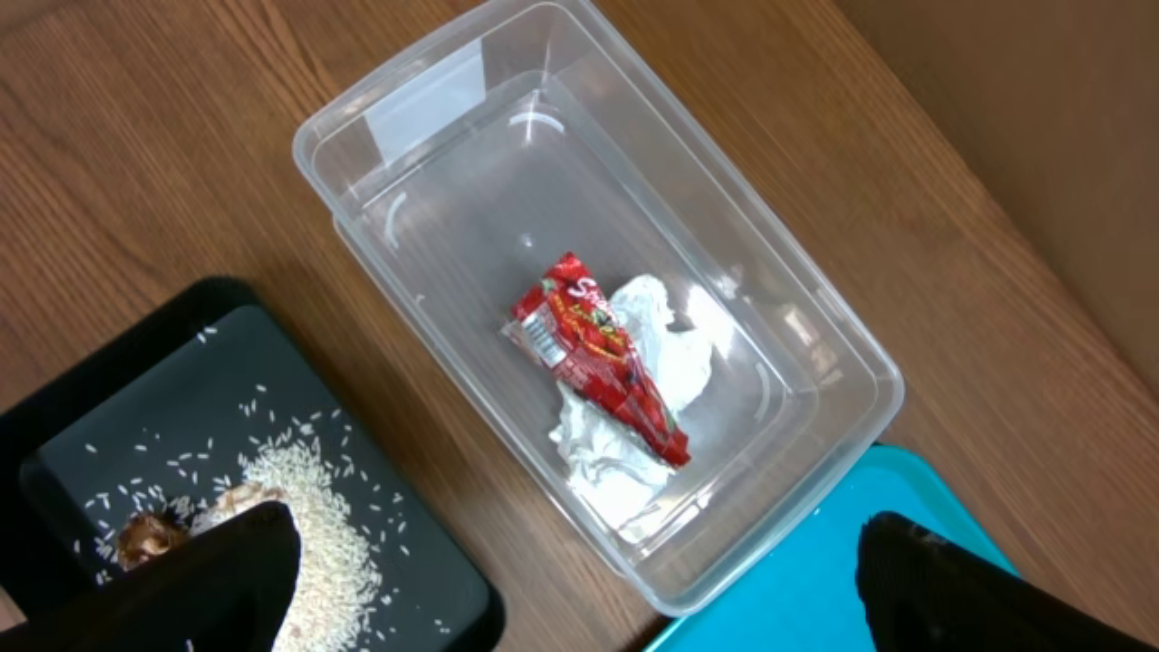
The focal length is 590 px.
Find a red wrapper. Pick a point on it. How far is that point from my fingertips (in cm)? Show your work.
Where the fingertips would meet: at (576, 536), depth ≈ 9.5 cm
Red wrapper: at (573, 334), depth ≈ 33.6 cm
Ahead = object depth − fingertip depth = 33.6 − 9.5 = 24.1 cm
Right of the fingertips ≈ -0.5 cm
Down from the fingertips ≈ -3.0 cm
Total distance = √(ahead² + right² + down²) = √(24.1² + (-0.5)² + (-3.0)²) = 24.3 cm
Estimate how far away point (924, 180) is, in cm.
47.0
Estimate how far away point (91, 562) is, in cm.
33.9
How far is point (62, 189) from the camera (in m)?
0.37
